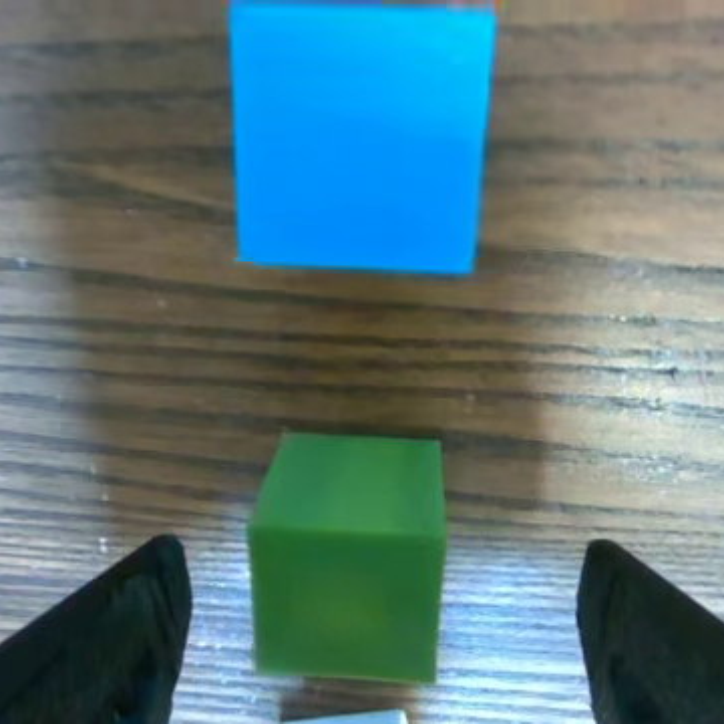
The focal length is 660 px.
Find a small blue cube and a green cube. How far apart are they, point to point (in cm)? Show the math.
Small blue cube: at (363, 77), depth ≈ 6.4 cm
Green cube: at (348, 529), depth ≈ 8.4 cm
Offset across the image ≈ 4.9 cm
Depth offset = 8.4 − 6.4 = 2.0 cm
Total distance = √(offset across the image² + depth offset²) = √(4.9² + 2.0²) = 5.3 cm
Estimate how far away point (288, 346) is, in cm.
10.3
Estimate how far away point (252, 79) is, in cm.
6.5
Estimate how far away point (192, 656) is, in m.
0.069
